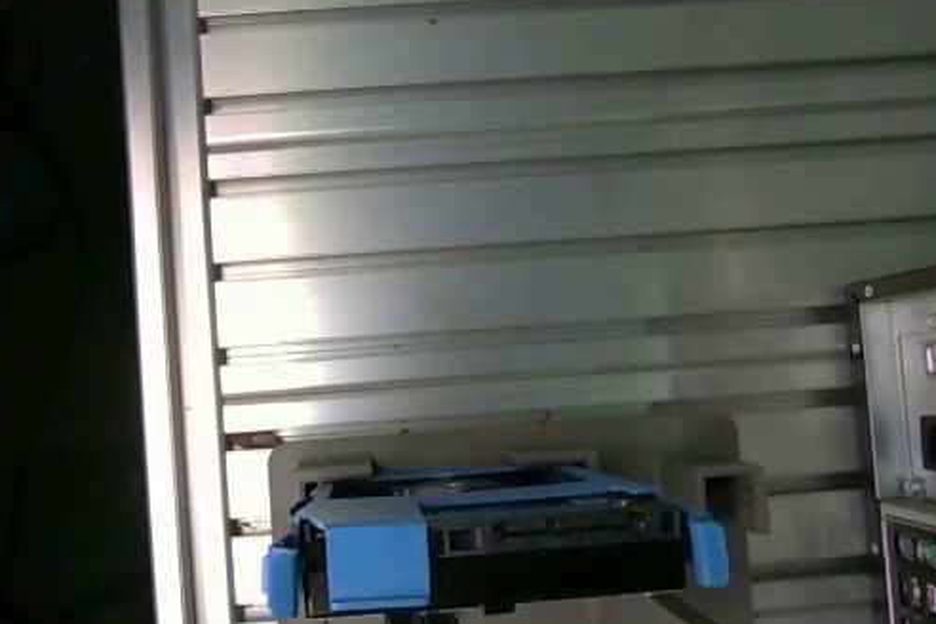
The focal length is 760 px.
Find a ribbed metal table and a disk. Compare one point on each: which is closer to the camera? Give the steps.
Ribbed metal table: at (531, 174), depth ≈ 35.8 cm
Disk: at (531, 545), depth ≈ 19.6 cm
Depths: 19.6 < 35.8
Closer: disk
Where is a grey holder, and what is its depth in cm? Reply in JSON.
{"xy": [721, 497], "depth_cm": 33.0}
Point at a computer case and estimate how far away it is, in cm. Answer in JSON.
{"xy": [921, 518], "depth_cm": 31.7}
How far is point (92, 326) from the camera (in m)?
1.178
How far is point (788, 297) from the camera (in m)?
0.357
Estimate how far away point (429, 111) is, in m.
0.358
